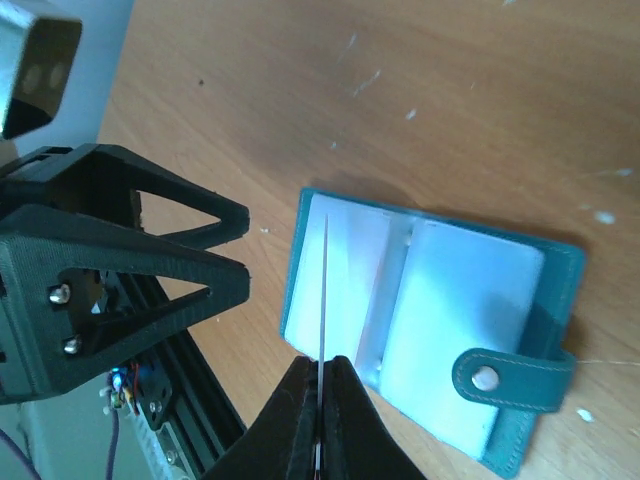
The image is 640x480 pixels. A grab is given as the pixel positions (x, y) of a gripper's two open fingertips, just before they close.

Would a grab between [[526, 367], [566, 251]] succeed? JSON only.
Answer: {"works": false, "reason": "finger_hits_object"}

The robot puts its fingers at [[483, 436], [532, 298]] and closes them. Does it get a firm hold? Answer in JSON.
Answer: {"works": true}

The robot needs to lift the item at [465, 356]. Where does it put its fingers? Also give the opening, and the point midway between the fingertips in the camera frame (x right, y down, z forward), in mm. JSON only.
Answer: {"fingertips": [[501, 424], [527, 320]], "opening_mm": 44, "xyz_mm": [77, 54, 154]}

